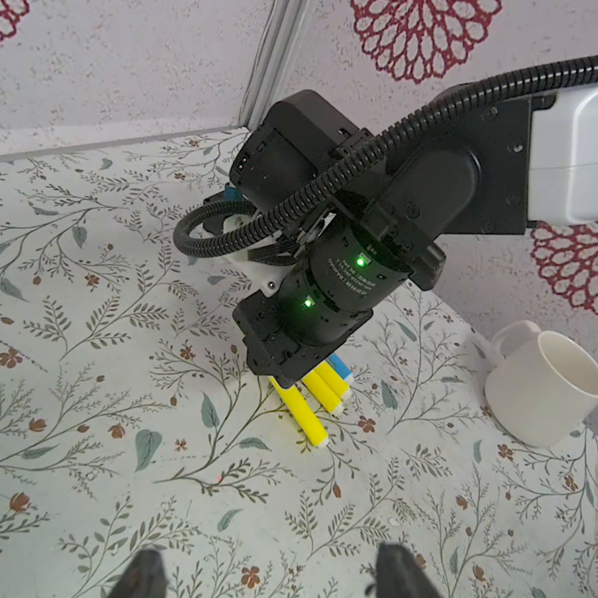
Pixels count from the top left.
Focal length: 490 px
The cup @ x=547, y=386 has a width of 12.8 centimeters.
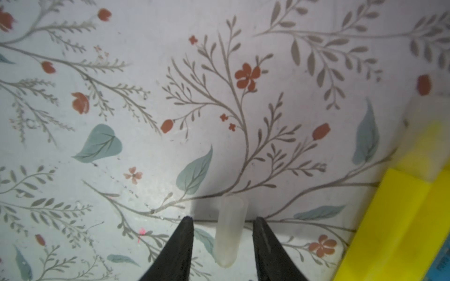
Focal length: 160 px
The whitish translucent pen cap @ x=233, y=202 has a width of 1.6 centimeters.
